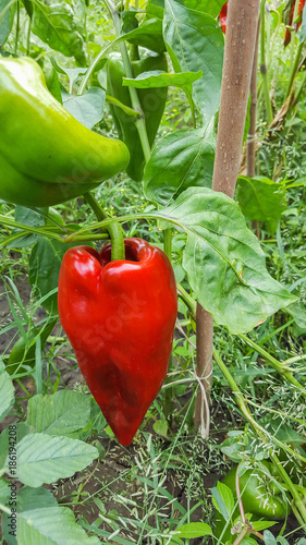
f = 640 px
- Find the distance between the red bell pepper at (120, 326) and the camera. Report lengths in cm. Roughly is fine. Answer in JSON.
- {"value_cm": 41}
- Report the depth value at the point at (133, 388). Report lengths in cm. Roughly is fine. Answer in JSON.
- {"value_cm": 43}
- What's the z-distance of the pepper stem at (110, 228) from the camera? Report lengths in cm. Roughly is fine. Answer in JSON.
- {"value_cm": 42}
